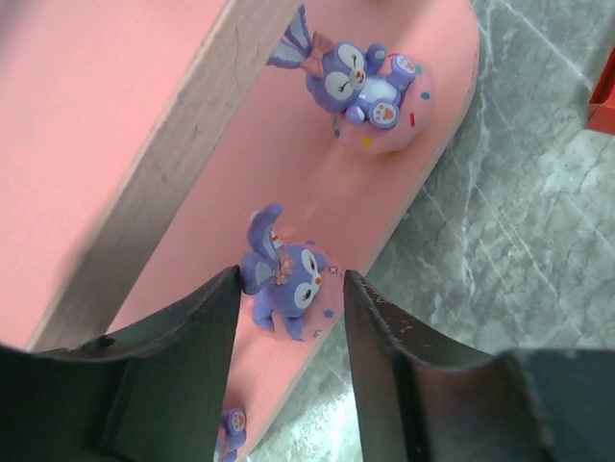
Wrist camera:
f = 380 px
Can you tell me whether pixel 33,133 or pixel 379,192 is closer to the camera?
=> Going with pixel 33,133.
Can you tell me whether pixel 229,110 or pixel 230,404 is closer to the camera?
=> Going with pixel 229,110.
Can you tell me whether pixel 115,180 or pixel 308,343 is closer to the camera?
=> Going with pixel 115,180.
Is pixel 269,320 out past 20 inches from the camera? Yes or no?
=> no
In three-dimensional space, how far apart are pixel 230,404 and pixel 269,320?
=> Estimated: 3.1 inches.
